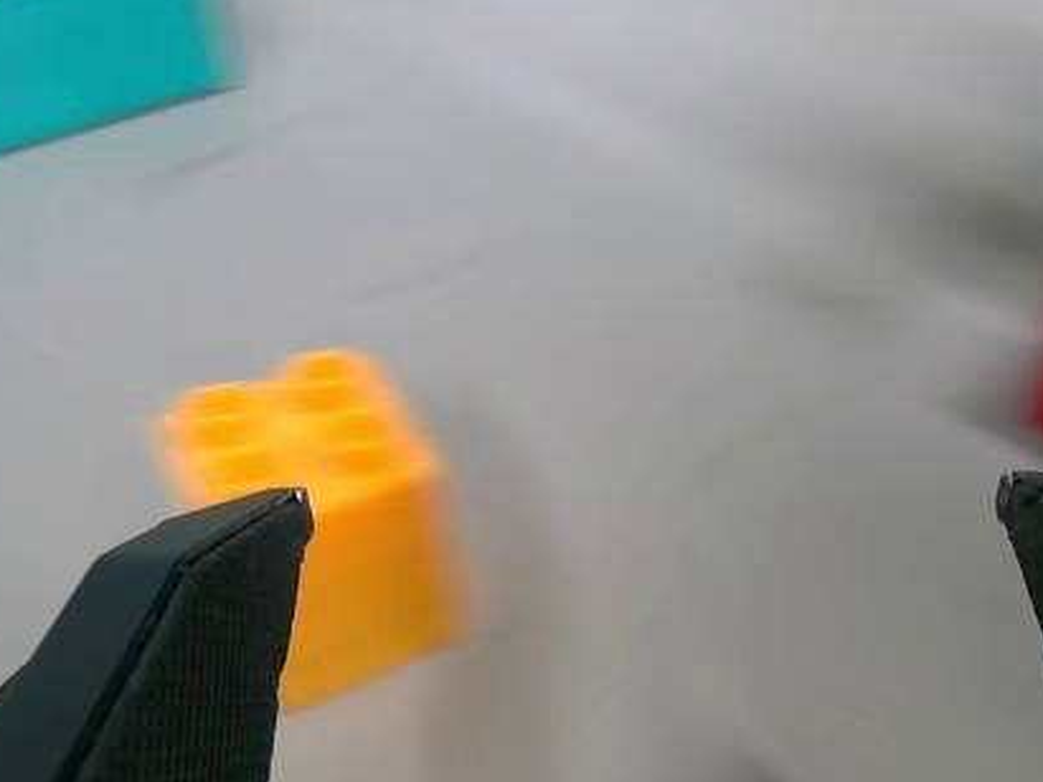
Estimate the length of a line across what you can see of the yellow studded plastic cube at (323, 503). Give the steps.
Real span ~ 4.8 cm
Endpoints: (262, 381), (402, 662)
Span in the image = sqrt((402 - 262)**2 + (662 - 381)**2) = 314 px
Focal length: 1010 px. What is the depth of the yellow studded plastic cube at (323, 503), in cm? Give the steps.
Depth = focal length * real span / span in the image = 1010 * 4.8 / 314 = 15.4 cm
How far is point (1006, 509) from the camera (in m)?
0.100
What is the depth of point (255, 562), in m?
0.087
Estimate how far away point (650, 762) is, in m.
0.142
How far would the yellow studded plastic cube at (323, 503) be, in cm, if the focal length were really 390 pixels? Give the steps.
Depth = focal length * real span / span in the image = 390 * 4.8 / 314 = 6.0 cm
